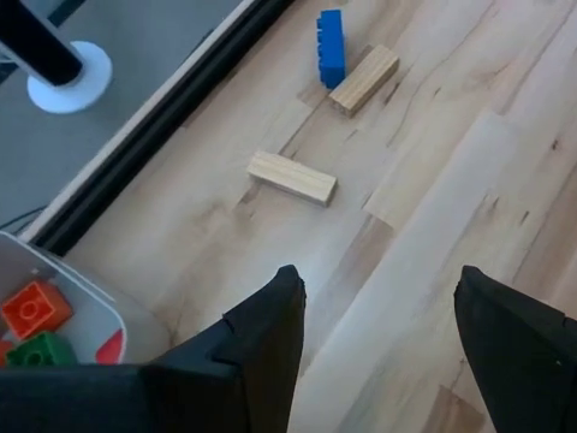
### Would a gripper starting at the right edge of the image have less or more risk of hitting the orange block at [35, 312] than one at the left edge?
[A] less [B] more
[A]

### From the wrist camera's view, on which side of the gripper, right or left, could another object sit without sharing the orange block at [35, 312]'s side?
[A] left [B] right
[B]

